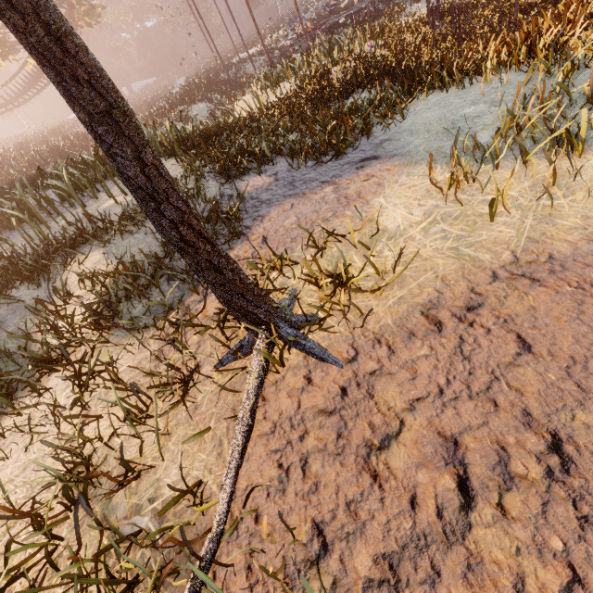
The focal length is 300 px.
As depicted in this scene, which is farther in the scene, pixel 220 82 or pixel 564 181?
pixel 220 82

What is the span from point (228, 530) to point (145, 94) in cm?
7110

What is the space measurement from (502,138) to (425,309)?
2.24 metres

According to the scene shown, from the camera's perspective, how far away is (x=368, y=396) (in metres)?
1.84

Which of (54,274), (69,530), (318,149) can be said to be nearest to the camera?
(69,530)

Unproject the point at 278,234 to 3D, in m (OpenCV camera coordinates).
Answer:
(-0.21, -0.73, 3.52)

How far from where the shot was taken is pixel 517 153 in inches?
110

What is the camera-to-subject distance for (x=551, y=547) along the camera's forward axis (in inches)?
45.9

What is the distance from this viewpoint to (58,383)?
114 inches

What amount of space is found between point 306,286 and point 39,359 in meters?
2.77

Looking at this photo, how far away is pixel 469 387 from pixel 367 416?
59cm

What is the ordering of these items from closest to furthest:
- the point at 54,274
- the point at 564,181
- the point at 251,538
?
1. the point at 251,538
2. the point at 564,181
3. the point at 54,274

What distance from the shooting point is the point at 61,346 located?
8.66 ft

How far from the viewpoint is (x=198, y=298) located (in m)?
3.19

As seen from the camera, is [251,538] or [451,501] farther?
[251,538]

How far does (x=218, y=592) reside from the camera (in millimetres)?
1210

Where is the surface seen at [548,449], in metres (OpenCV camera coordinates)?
(1.15, 0.70, 1.36)

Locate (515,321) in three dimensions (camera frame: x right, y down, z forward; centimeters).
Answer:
(133, 15, 179)

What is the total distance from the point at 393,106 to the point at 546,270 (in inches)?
168

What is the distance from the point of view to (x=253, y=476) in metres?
1.76

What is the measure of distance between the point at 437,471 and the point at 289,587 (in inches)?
34.6

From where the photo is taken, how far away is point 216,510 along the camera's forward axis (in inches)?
65.7

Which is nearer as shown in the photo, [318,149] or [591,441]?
[591,441]
